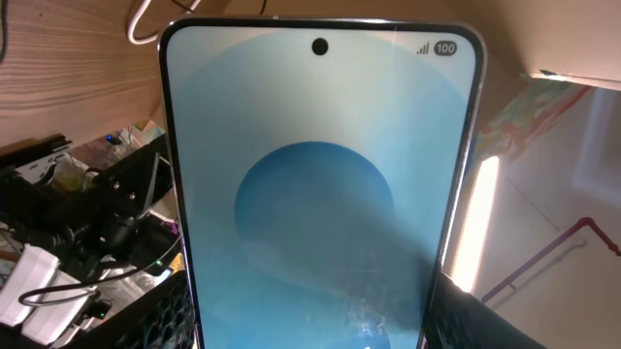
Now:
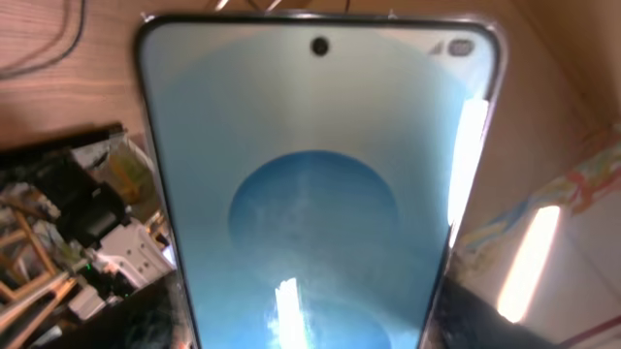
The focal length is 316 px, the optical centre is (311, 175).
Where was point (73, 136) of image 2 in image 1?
[12, 154]
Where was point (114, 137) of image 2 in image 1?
[58, 150]
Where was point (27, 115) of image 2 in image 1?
out of view
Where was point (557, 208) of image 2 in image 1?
[496, 158]
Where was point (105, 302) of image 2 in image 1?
[78, 328]
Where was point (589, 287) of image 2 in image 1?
[530, 222]
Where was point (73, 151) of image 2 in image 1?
[18, 170]
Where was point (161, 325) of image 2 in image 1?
on the gripper
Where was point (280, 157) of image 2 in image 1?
moved
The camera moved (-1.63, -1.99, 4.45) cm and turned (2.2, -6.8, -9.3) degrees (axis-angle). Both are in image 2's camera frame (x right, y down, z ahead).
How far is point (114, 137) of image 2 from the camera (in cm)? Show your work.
Match in image 1: (58, 150)
Lens distortion: small
Without the rotation = (58, 150) rotated by (-2.2, 6.8, 9.3) degrees = (121, 129)
Shift in y = 129 - 137 = -8 px, too small to triangulate
Estimated depth ≈ 54.7 cm
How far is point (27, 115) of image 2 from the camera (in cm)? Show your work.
Match in image 1: out of view, so can't triangulate
Estimated depth ≈ 37.1 cm
